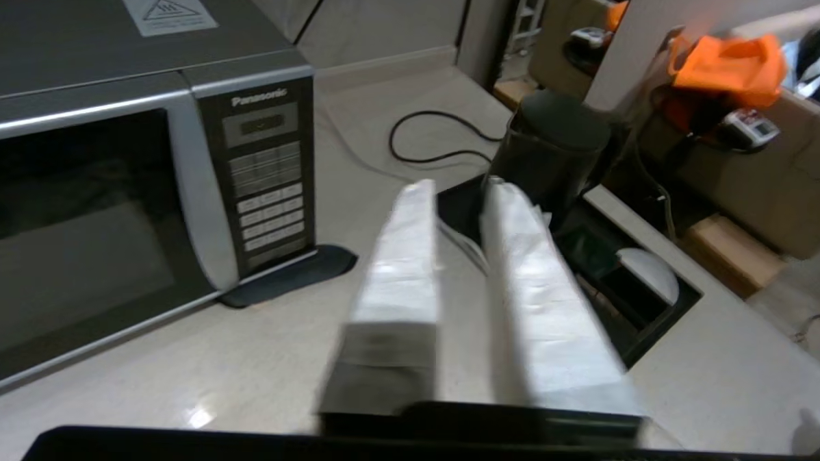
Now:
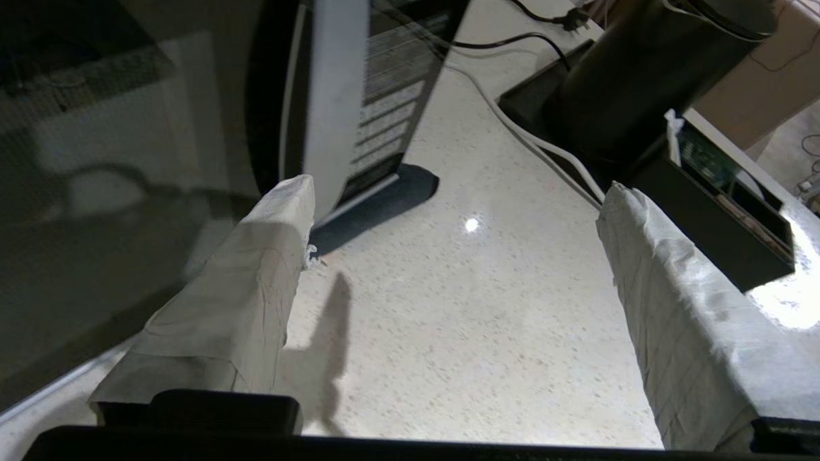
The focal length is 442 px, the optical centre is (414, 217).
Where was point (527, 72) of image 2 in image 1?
[461, 180]
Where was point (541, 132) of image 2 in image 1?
[464, 226]
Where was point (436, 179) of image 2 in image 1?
[355, 255]
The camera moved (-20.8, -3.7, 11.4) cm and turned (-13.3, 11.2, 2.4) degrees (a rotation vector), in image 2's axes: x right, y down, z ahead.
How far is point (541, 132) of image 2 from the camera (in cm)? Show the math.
Match in image 1: (464, 226)
Lens distortion: small
With the camera's turn undone = (464, 226) rotated by (13.3, -11.2, -2.4) degrees = (375, 121)
Shift in x = 375 - 541 = -166 px
Pixels from centre = 375 - 414 = -39 px
Depth = (focal length · move right - pixels from centre · move ahead) / shift = (442 · (-20.8) - (-39) · 11.4) / (-166) = (-9193.6 - (-444.6)) / (-166) = -8749 / (-166) = 52.7 cm
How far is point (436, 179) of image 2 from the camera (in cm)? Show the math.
Match in image 1: (355, 255)
Lens distortion: small
With the camera's turn undone = (355, 255) rotated by (13.3, -11.2, -2.4) degrees = (262, 155)
Shift in x = 262 - 436 = -174 px
Pixels from centre = 262 - 414 = -152 px
Depth = (focal length · move right - pixels from centre · move ahead) / shift = (442 · (-20.8) - (-152) · 11.4) / (-174) = (-9193.6 - (-1732.8)) / (-174) = -7460.8 / (-174) = 42.9 cm
